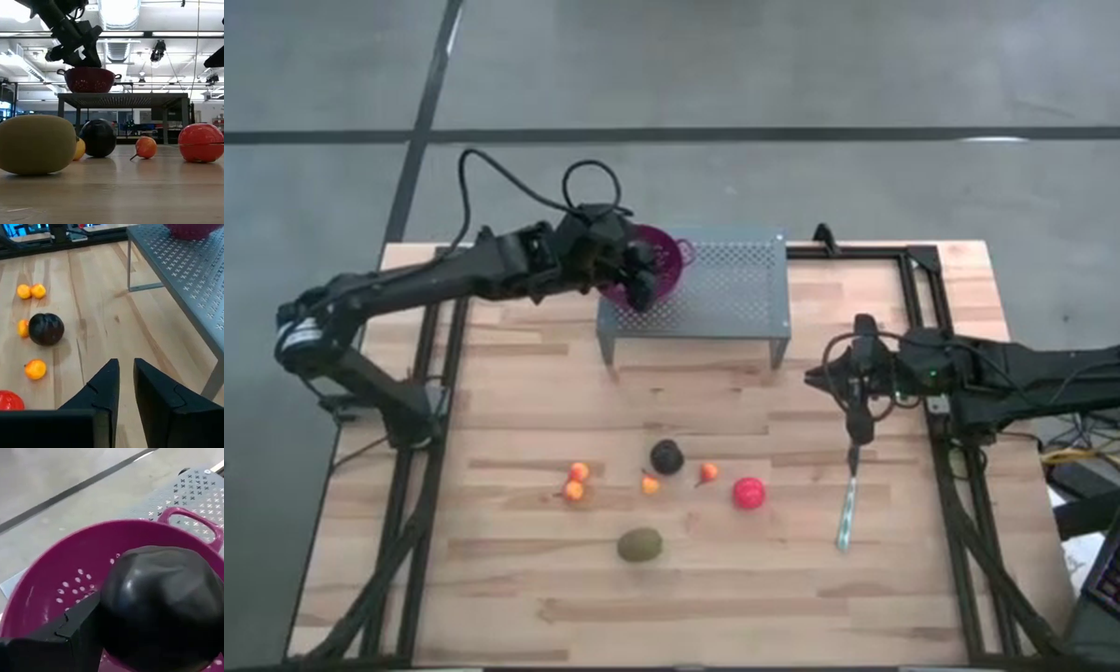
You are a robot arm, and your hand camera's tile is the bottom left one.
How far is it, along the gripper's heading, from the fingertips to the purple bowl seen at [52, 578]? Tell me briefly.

Looks like 4.0 cm.

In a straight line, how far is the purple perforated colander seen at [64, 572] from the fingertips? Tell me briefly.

About 8.5 cm from the purple perforated colander seen at [64, 572].

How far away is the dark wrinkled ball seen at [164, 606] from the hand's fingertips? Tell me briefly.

Something like 3.9 cm.

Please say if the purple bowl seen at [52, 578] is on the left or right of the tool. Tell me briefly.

Left, as far as I can tell.

